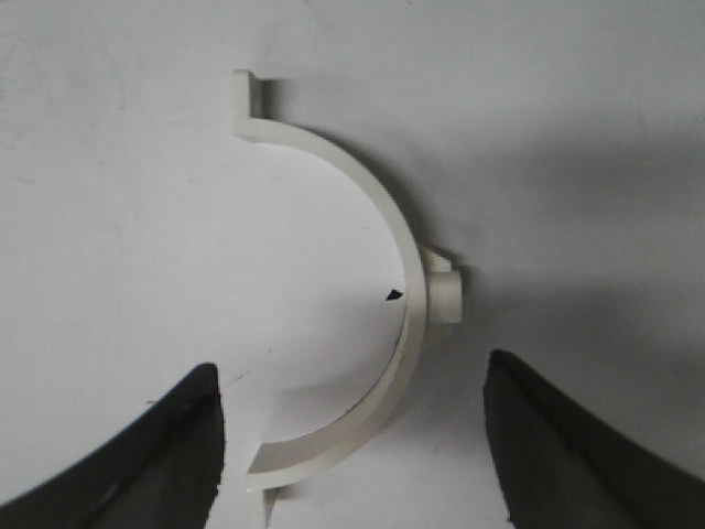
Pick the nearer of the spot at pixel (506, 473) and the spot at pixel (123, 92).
The spot at pixel (506, 473)
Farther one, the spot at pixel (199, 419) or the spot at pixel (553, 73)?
The spot at pixel (553, 73)
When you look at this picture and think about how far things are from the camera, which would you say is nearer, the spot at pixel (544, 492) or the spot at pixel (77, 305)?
The spot at pixel (544, 492)
